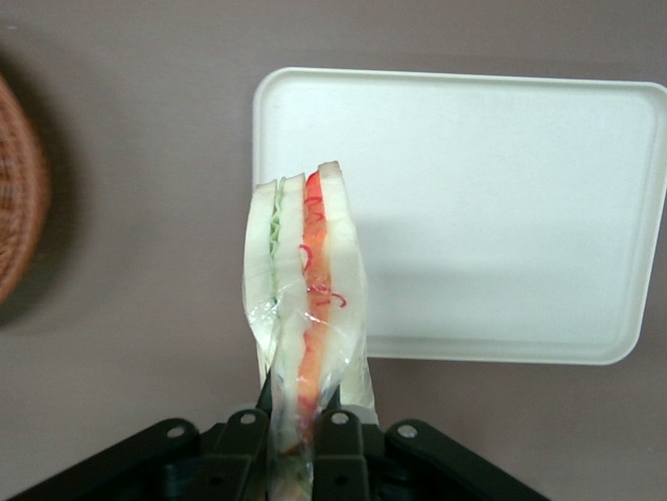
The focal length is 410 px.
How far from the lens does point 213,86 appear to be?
37.0 centimetres

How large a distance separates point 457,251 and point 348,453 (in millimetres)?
318

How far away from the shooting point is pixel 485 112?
36.8cm

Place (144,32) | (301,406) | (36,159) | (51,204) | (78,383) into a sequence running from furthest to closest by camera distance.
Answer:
(78,383)
(51,204)
(144,32)
(36,159)
(301,406)

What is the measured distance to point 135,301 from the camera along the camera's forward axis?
0.40 metres

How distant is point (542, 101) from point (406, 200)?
0.15 m

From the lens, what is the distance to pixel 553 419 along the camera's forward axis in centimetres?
41.9

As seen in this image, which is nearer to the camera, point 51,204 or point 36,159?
point 36,159

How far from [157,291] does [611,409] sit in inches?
18.95

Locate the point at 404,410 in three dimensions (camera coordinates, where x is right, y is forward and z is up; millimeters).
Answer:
(74, 419, -167)

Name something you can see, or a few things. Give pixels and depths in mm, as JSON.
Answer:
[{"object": "tray", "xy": [501, 209], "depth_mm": 382}, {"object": "wrapped wedge", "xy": [304, 283], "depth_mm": 142}]

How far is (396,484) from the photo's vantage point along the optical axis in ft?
0.34

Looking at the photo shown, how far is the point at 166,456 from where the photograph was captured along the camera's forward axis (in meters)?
0.10

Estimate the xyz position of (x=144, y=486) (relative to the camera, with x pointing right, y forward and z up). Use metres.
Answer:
(-0.047, 0.100, -0.059)

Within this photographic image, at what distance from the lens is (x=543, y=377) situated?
16.18 inches

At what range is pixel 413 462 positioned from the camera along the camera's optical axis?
98mm

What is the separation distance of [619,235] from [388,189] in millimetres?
227

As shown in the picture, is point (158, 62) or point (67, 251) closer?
point (158, 62)
